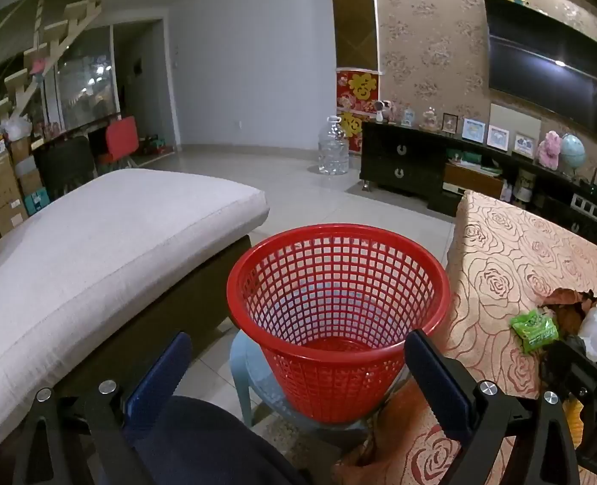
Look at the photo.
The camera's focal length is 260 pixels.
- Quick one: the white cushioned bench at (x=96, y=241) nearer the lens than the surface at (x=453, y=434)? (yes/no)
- No.
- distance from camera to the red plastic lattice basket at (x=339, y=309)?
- It's roughly 35.9 cm from the lens.
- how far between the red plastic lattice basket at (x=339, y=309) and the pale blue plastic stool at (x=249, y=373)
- I'd say 15.7 cm.
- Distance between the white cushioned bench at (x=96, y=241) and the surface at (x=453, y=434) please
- Roughly 54.0 cm.
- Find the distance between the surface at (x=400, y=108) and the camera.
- That's 135.0 cm.
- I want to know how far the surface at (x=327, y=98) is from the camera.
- 186.6 cm or so.
